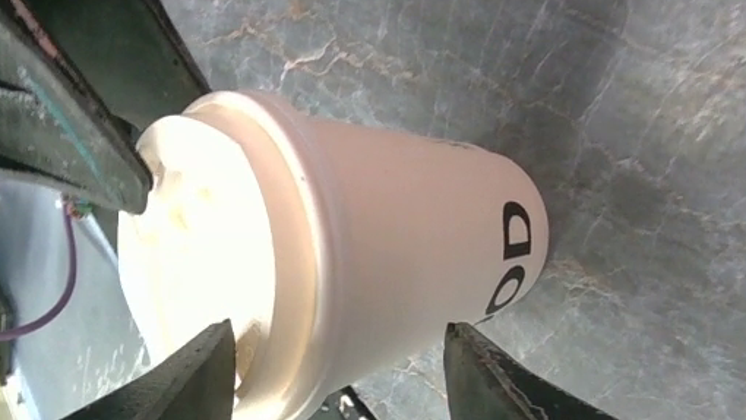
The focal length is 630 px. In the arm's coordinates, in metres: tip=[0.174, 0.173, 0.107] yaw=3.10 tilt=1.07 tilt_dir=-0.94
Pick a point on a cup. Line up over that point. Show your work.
Cup: pixel (347, 236)
Where the gripper would land: (339, 335)
Error right in the picture ≈ 0.005 m
Error up in the picture ≈ 0.024 m
Picture right, in the arm's axes = (cos(yaw), sin(yaw)) = (cos(3.10), sin(3.10)) = (-0.999, 0.042)
Picture up, in the arm's axes = (-sin(yaw), cos(yaw)) = (-0.042, -0.999)
Move = error right × picture right + error up × picture up = 0.005 × (-0.999, 0.042) + 0.024 × (-0.042, -0.999) = (-0.006, -0.024) m
Goal = tip + move = (0.174, 0.173) + (-0.006, -0.024) = (0.168, 0.149) m
Length of the move = √((-0.006)² + (-0.024)²) = 0.025 m
Lined up before the move (within 0.02 m)? 0.025 ≥ 0.02, so no
